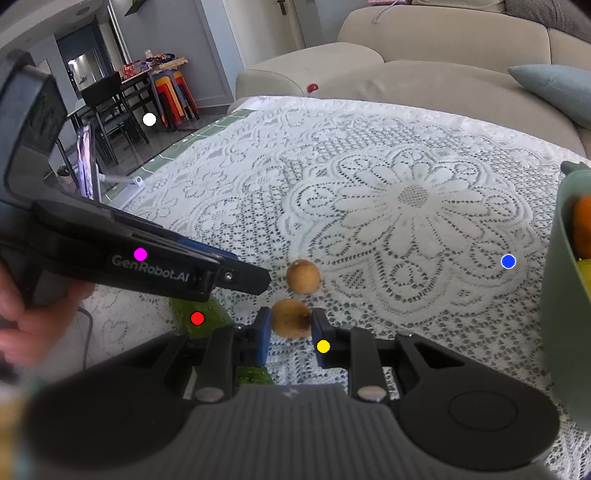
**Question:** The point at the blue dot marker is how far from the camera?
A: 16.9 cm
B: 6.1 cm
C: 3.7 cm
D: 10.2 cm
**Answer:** A

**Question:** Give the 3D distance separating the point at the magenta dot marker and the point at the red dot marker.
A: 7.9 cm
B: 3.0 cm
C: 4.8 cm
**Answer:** A

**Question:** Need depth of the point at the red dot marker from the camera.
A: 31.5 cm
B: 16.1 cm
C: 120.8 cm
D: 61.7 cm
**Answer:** B

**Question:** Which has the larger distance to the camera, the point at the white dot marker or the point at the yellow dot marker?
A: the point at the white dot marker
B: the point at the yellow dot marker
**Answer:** A

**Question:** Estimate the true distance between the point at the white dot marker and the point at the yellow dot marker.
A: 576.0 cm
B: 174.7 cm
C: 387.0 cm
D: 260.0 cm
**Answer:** C

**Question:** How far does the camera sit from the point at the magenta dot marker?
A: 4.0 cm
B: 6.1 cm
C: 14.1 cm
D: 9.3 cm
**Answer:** D

